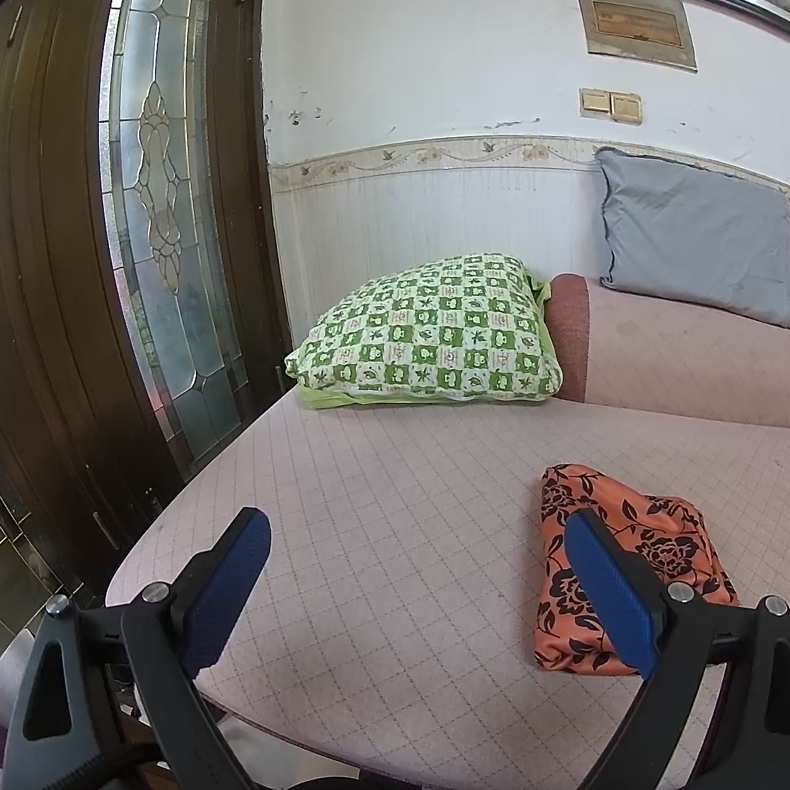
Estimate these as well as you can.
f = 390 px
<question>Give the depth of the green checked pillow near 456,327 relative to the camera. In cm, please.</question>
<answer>71.0 cm.</answer>
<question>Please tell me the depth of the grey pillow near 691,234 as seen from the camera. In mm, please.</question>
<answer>686 mm.</answer>
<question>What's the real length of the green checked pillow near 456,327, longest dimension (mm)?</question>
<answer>477 mm.</answer>
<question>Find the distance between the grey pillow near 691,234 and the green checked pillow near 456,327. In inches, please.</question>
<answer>25.5 in.</answer>
